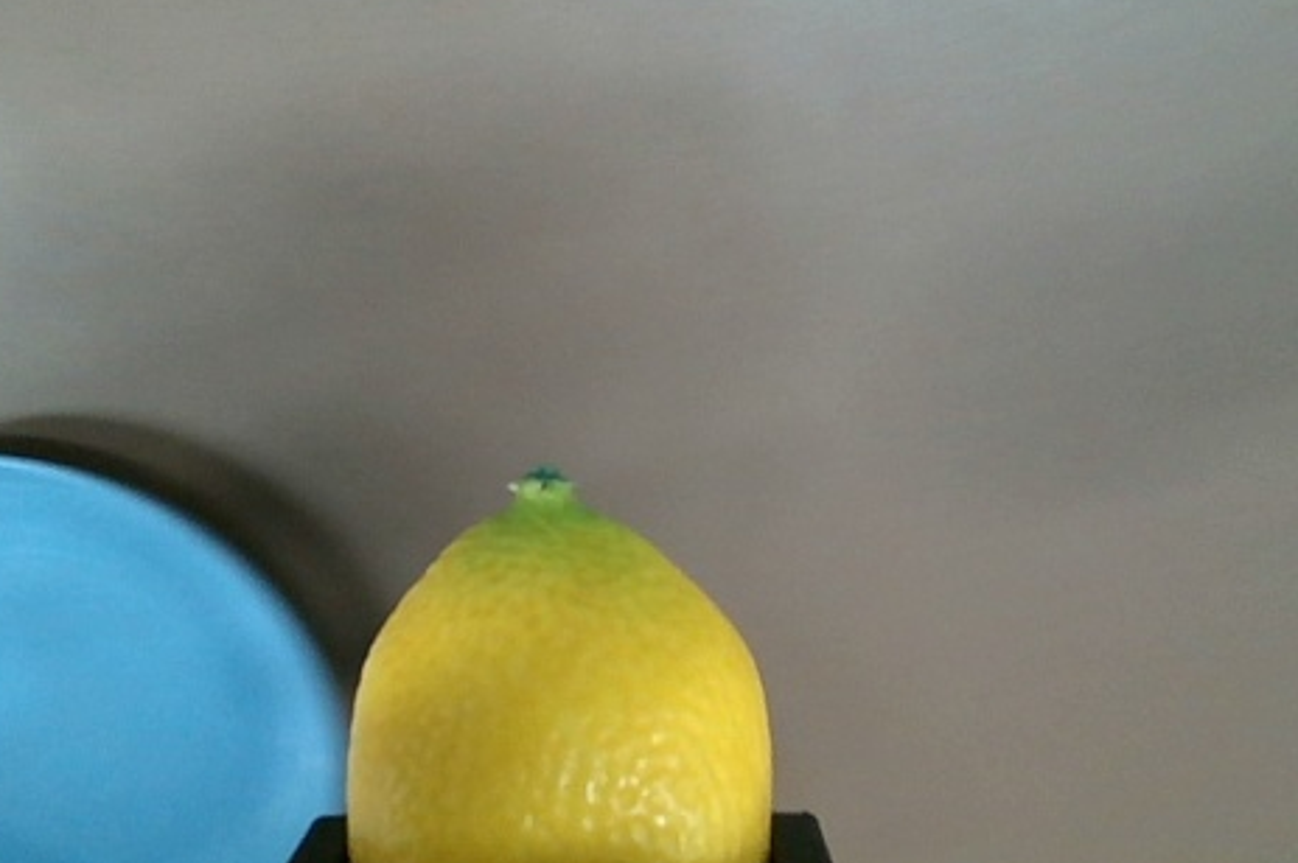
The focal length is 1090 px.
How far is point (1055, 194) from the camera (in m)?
0.304
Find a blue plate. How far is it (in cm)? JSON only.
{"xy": [43, 729], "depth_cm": 35.3}
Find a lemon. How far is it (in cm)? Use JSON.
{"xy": [559, 724], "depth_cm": 13.5}
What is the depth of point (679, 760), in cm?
13.7
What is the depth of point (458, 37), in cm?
29.1
